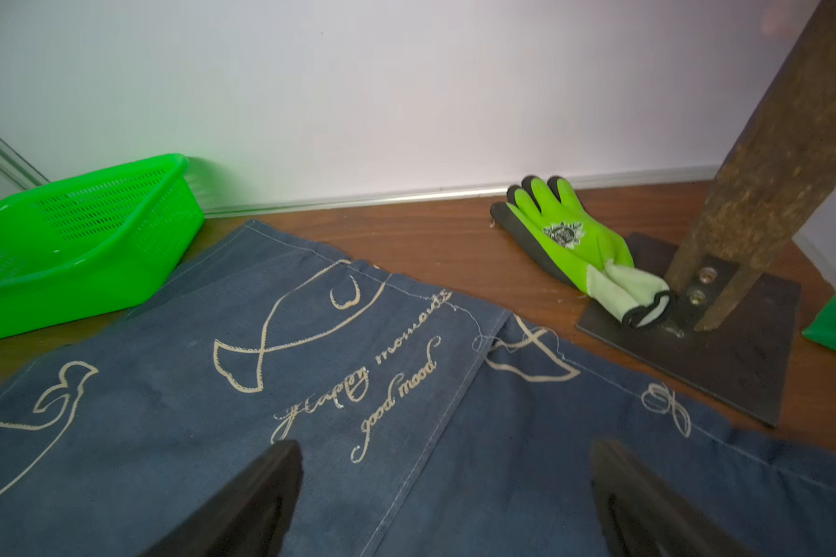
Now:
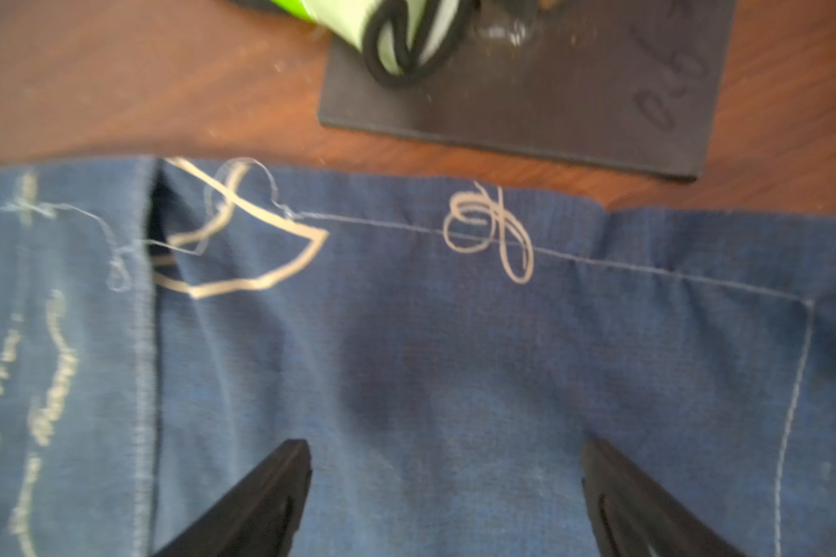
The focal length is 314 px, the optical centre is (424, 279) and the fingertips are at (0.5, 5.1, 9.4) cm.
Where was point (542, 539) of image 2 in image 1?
out of view
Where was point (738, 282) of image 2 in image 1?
[807, 477]
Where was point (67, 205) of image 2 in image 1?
[465, 309]
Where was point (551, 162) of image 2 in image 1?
[694, 389]
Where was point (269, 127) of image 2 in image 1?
[548, 319]
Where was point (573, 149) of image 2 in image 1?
[707, 388]
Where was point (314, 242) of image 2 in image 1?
[571, 373]
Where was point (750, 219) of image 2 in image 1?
[807, 451]
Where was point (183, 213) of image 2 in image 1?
[504, 334]
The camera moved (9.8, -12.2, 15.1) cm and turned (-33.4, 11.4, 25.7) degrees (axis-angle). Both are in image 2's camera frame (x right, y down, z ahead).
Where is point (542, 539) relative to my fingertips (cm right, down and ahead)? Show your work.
In image 1: out of view, so can't triangulate
Estimated depth ≈ 10.7 cm
Right of the camera ≈ 4.0 cm
Down from the camera ≈ 8.3 cm
From the fingertips = (right, down, depth) - fingertips = (4.0, 8.3, 10.7) - (0.5, 5.1, 9.4) = (3.5, 3.2, 1.3) cm
Would the fingertips close on that exact spot? no
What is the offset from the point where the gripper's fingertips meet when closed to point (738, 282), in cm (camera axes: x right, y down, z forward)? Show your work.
In image 1: (807, 477)
Lens distortion: small, but non-square pixels can throw off triangulation
Estimated depth ≈ 9.7 cm
Right of the camera = (x - centre x) × depth / focal length = (738 - 424) × 9.7 / 314 = 9.7 cm
Down from the camera = (y - centre y) × depth / focal length = (282 - 279) × 9.7 / 314 = 0.1 cm
From the fingertips = (right, down, depth) - fingertips = (9.7, 0.1, 9.7) - (0.5, 5.1, 9.4) = (9.2, -5.0, 0.3) cm
Would the fingertips close on that exact spot? no
